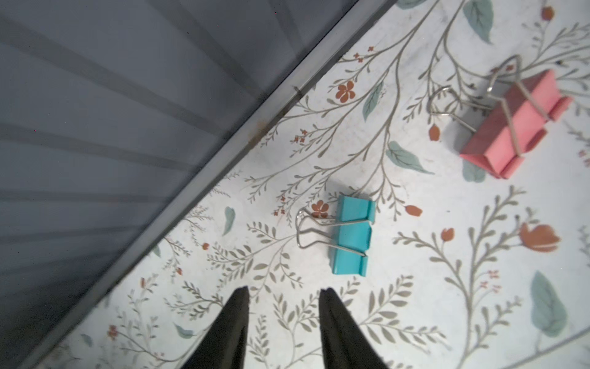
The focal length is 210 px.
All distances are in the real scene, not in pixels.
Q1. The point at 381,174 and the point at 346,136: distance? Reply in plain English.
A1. About 3.8 centimeters.

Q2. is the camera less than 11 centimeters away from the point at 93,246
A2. no

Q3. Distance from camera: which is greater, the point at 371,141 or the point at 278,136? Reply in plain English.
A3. I think the point at 278,136.

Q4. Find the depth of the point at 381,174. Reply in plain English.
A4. The camera is 15.2 centimeters from the point at 381,174.

